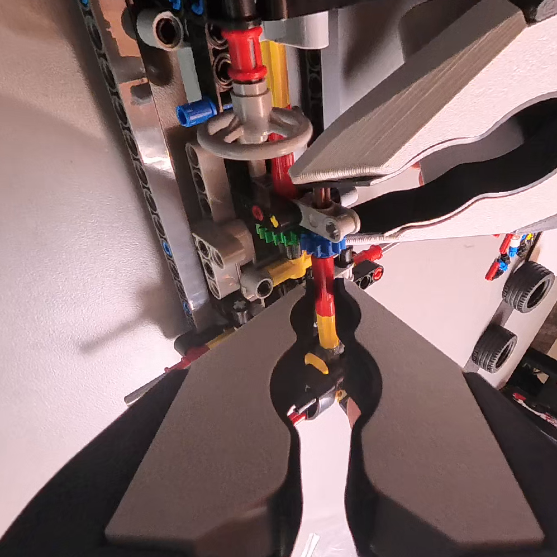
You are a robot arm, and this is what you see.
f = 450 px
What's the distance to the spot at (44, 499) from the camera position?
Maybe 2.7 inches.

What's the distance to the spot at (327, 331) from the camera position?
Maybe 6.1 inches.

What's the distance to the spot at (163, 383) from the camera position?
Maybe 3.7 inches.

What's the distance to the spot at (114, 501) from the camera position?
Maybe 2.7 inches.

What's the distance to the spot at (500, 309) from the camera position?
Maybe 15.6 inches.

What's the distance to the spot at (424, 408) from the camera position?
Maybe 3.2 inches.

